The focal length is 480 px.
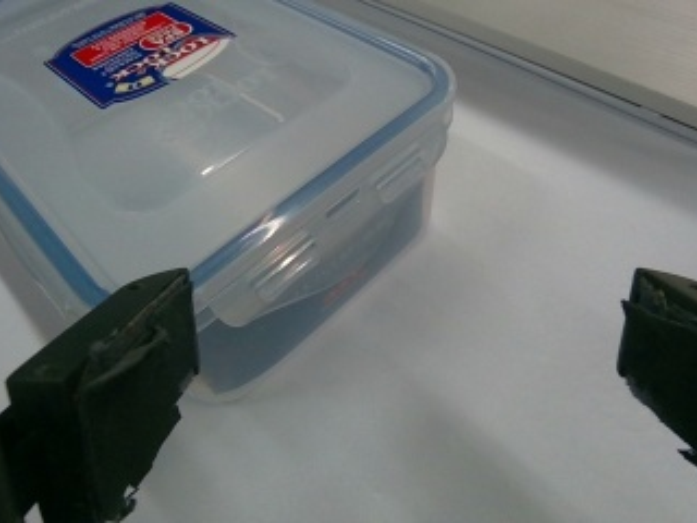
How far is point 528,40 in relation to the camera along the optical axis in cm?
24.3

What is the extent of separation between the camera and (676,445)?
13.9cm

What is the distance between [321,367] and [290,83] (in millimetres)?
96

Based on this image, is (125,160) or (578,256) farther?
(578,256)

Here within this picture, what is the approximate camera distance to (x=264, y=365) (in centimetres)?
16.8

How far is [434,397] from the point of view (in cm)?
15.6

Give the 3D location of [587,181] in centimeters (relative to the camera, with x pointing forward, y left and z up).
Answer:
(20.4, -10.5, 3.5)

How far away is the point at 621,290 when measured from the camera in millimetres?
172

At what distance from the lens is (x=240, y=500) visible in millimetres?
144

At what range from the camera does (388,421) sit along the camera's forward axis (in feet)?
0.502

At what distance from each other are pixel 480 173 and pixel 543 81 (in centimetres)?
7.8

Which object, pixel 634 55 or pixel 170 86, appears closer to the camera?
pixel 170 86

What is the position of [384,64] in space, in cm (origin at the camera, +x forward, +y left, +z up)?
(15.5, -1.2, 6.5)

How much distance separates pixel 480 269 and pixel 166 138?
120 millimetres

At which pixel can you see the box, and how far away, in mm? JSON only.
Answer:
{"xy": [177, 142], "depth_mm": 143}

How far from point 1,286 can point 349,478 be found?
0.539 ft

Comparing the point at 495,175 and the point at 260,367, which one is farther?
the point at 495,175

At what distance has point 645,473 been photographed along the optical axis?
13.6 cm
